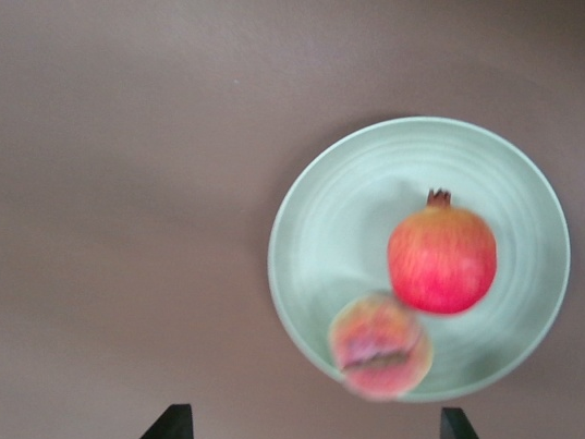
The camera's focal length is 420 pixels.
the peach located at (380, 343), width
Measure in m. 0.069 m
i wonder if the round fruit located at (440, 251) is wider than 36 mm Yes
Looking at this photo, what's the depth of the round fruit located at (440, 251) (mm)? 271 mm
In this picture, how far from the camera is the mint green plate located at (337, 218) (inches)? 13.0 in
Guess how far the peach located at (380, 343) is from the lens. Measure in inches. 12.0 in
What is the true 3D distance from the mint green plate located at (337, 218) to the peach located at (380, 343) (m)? 0.102 m
